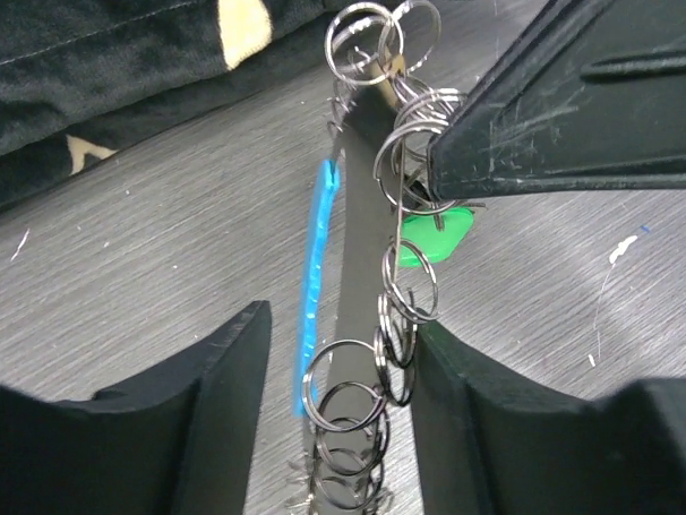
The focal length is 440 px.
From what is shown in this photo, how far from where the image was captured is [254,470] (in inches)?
11.35

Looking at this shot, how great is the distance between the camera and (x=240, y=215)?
1.093 ft

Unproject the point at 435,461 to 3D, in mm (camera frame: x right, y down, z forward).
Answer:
(20, 44, 95)

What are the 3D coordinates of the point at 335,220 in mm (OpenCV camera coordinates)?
(-5, -28, 333)

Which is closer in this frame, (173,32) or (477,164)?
(477,164)

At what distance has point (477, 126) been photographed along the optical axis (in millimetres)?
92

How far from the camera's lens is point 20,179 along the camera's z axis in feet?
0.908

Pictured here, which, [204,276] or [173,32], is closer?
[173,32]

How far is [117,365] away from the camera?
302mm

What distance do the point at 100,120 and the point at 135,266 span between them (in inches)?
4.00

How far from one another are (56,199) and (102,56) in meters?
0.152

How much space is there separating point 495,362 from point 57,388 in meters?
0.309

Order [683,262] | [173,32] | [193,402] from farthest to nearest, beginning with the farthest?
[683,262] > [173,32] > [193,402]

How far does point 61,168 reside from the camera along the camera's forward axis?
296 mm

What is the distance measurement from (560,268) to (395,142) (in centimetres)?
27.4

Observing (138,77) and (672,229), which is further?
(672,229)

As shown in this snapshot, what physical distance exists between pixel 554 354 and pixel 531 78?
0.277 m

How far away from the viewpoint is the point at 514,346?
317 millimetres

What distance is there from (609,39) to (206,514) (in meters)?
0.118

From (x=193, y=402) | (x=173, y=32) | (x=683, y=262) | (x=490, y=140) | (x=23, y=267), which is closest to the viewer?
(x=193, y=402)

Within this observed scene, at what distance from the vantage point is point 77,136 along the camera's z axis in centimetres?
29.0

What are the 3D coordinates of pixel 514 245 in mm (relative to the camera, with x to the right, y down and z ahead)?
(130, -9, 337)

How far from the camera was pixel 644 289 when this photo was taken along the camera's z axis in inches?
13.10
